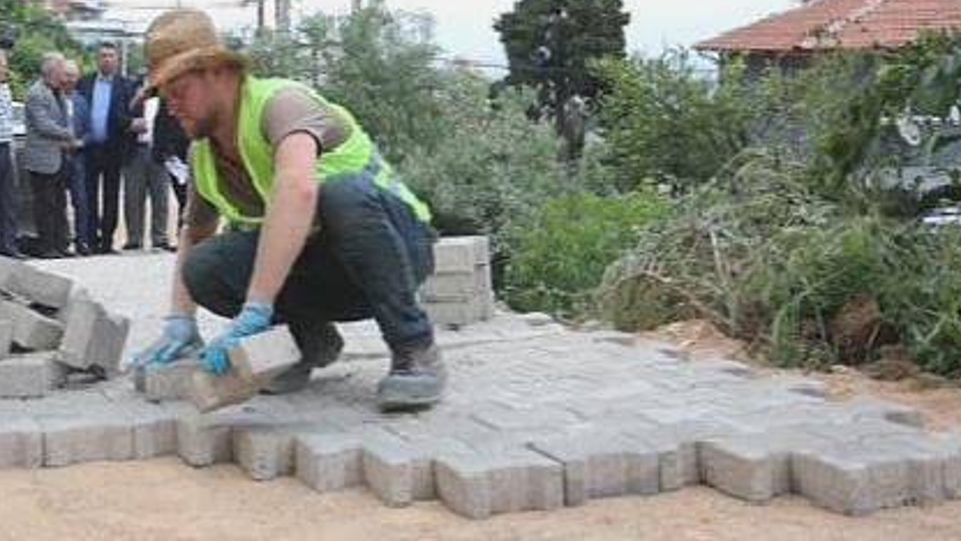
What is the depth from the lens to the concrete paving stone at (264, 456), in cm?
383.4
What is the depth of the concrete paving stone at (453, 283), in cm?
580.1
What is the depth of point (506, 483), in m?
3.516
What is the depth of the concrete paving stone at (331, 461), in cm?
372.5
